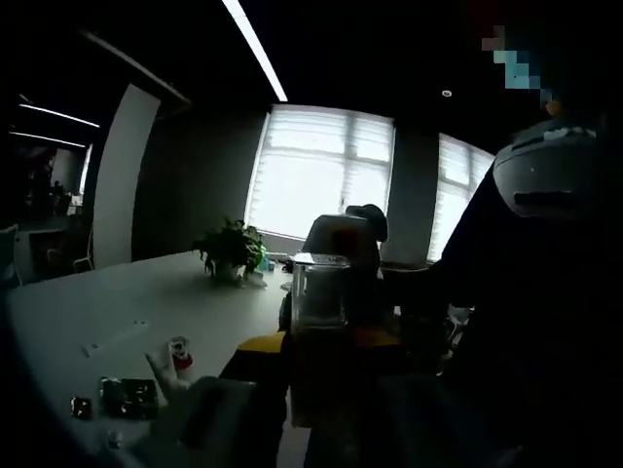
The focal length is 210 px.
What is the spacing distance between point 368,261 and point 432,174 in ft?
8.85

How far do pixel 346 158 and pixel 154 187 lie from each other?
3.09 m

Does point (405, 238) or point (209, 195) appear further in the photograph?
point (209, 195)

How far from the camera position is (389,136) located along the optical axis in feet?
7.87

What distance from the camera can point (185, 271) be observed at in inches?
40.19

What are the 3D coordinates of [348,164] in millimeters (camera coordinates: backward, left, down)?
(-2475, -412, -884)

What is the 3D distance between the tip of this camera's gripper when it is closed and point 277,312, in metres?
0.79

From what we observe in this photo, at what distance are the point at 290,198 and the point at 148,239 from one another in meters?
2.56

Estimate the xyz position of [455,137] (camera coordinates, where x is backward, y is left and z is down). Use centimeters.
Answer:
(-225.0, -204.4, -140.7)

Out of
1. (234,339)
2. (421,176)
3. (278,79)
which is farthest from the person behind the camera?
(421,176)

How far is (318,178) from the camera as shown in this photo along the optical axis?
8.282 feet

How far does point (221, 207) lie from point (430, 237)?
2.79m

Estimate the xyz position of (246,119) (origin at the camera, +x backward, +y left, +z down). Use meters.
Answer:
(-2.495, 0.982, -1.640)

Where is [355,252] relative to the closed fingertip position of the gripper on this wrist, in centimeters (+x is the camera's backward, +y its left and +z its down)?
(-6.9, -4.1, -3.4)

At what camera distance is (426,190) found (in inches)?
91.14

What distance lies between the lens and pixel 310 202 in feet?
8.37

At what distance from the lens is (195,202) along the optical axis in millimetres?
2577

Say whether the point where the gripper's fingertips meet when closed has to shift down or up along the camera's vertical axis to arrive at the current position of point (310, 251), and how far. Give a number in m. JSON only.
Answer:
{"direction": "up", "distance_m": 0.034}

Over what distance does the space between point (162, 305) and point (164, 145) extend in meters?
3.34

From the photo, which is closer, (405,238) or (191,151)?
(405,238)

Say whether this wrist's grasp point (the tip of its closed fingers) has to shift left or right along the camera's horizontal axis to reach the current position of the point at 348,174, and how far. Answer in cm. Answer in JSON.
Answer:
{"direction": "right", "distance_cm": 42.4}

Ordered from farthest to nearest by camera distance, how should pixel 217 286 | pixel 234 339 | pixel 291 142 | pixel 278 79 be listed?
1. pixel 291 142
2. pixel 278 79
3. pixel 217 286
4. pixel 234 339

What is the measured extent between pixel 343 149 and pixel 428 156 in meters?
1.16

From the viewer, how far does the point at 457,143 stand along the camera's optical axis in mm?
2261

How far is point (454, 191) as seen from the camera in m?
2.33

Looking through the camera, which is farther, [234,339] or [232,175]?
[232,175]

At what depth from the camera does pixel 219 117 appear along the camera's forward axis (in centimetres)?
251.5
